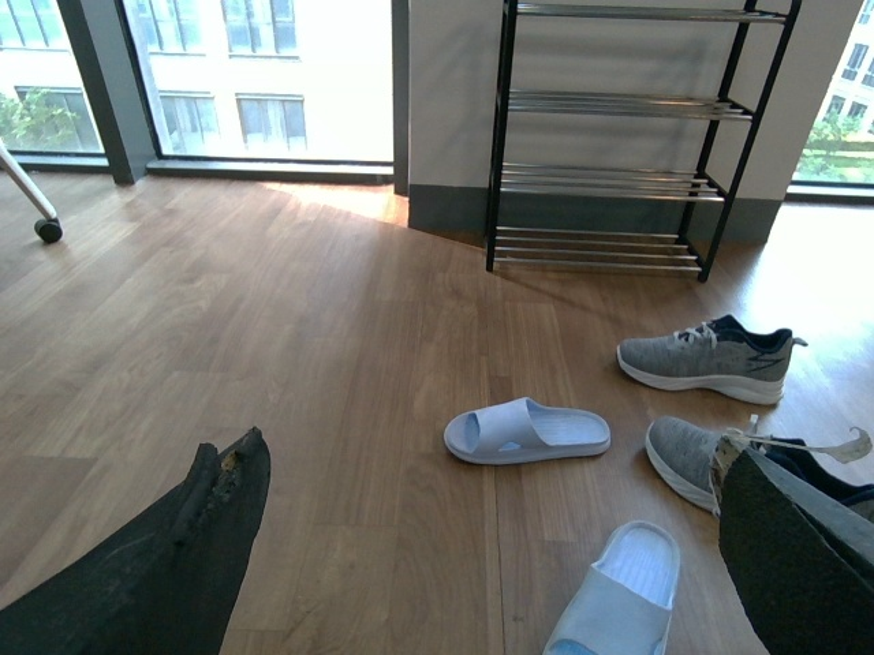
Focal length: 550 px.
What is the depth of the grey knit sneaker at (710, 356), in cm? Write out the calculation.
Actual size ≈ 10.8 cm
Edge pixels: (706, 387), (715, 320)
Apparent size = sqrt((715 - 706)^2 + (387 - 320)^2) = 68 px
Depth = focal length * actual size / apparent size = 550 * 10.8 / 68 = 87.4 cm
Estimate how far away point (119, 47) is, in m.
1.619
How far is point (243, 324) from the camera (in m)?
1.057
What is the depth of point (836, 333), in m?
1.018
